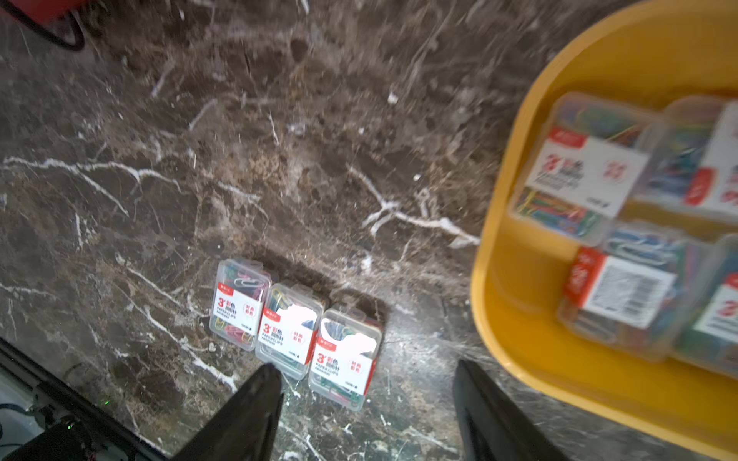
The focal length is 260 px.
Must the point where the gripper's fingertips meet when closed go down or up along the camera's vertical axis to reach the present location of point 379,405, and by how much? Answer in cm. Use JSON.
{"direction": "down", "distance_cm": 10.0}

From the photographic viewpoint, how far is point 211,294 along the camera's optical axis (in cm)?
27.2

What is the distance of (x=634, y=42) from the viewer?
110 mm

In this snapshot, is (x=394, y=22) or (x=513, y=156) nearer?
(x=513, y=156)

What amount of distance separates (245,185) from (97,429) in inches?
16.42

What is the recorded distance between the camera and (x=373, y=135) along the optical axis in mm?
199

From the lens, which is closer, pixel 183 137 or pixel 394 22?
pixel 394 22

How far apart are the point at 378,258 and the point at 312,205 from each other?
0.233ft

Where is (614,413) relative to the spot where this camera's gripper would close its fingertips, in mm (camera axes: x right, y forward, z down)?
(115, 25, 30)

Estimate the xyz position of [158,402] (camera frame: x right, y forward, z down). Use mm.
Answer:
(-266, 326, 205)

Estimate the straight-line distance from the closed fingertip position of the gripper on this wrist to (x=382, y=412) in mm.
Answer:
176

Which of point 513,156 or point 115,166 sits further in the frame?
point 115,166

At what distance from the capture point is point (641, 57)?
12.1 cm

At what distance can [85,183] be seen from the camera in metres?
0.300

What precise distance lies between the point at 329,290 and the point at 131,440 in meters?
0.384

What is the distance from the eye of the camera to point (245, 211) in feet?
0.797

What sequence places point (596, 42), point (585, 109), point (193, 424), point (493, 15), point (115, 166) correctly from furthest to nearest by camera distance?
point (193, 424) → point (115, 166) → point (493, 15) → point (585, 109) → point (596, 42)

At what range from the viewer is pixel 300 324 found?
8.48 inches

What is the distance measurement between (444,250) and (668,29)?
0.144 m

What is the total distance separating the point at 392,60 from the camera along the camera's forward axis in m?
0.186

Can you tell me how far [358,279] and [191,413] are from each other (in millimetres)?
281

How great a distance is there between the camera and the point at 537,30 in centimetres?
16.0

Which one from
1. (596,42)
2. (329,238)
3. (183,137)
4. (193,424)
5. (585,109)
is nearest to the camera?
(596,42)

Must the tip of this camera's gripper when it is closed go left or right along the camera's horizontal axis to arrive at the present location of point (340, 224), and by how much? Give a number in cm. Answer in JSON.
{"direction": "left", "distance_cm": 2.4}

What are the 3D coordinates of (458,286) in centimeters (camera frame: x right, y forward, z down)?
(7.0, 19.8, 4.1)

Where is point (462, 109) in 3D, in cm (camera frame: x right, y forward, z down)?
(6.6, 17.9, -7.7)

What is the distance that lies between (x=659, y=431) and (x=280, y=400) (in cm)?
16.8
